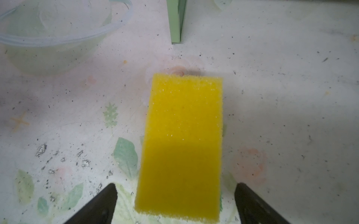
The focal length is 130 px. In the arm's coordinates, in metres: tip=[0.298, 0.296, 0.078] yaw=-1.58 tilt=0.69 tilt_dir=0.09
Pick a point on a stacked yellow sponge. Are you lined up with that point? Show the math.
Stacked yellow sponge: pixel (184, 136)
Going straight down, the gripper lands at: (174, 188)
Offset right in the image ≈ 0.009 m
Offset up in the image ≈ 0.039 m
Image right, in the arm's axes = (cos(yaw), sin(yaw)) = (cos(-1.58), sin(-1.58)) = (-0.009, -1.000)
Image up, in the arm's axes = (-sin(yaw), cos(yaw)) = (1.000, -0.009)
Move = offset right × image right + offset up × image up = 0.009 × (-0.009, -1.000) + 0.039 × (1.000, -0.009) = (0.039, -0.009) m
Goal = tip + move = (0.298, 0.296) + (0.039, -0.009) = (0.337, 0.287) m
Length of the move = √(0.039² + (-0.009)²) = 0.040 m
Lined up (within 0.02 m)? 0.040 ≥ 0.02, so no
